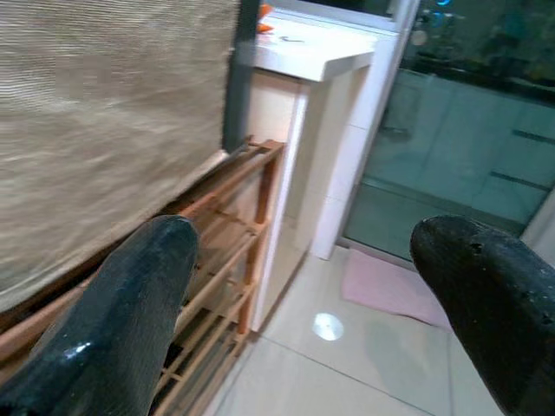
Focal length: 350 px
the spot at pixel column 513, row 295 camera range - 65 mm.
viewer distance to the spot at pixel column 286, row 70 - 599 mm.
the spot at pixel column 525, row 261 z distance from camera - 67 mm.
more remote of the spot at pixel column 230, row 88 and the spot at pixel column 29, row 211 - The spot at pixel column 230, row 88.
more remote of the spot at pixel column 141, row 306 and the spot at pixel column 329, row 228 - The spot at pixel column 329, row 228.
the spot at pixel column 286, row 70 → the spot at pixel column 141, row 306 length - 592 mm.
